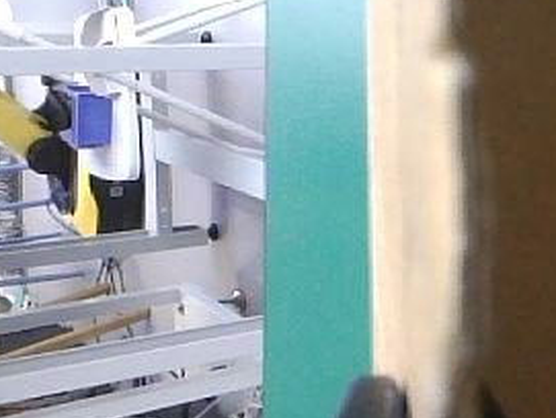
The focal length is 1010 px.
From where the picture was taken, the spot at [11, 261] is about 2.90 m away.
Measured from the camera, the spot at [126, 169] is 2.95 m away.
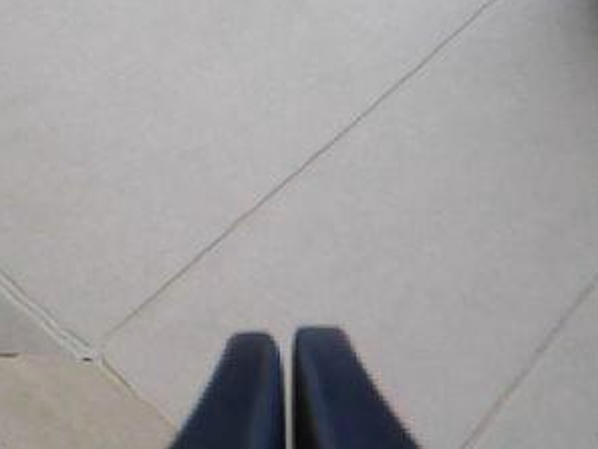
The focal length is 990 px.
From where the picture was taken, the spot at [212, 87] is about 0.36 m away.
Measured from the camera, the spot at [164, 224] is 0.32 m away.
